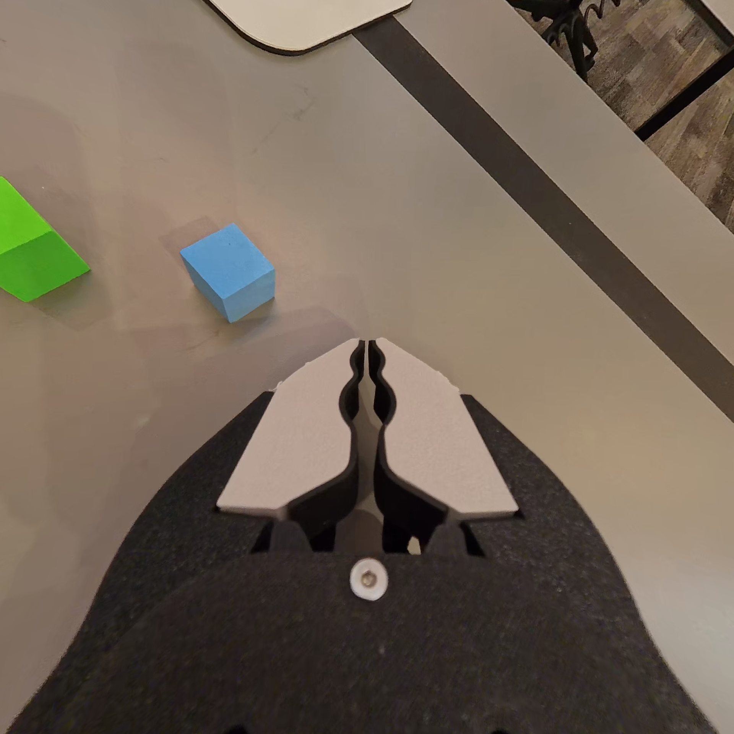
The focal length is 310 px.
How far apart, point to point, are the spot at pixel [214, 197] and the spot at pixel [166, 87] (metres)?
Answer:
0.068 m
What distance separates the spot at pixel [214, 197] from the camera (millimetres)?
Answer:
154 mm
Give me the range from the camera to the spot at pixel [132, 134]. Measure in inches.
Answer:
5.9 in
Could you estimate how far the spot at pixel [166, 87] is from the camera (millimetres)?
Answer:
161 mm
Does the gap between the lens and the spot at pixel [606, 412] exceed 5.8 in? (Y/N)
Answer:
Y
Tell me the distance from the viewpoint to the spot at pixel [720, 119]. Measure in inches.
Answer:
84.4 in
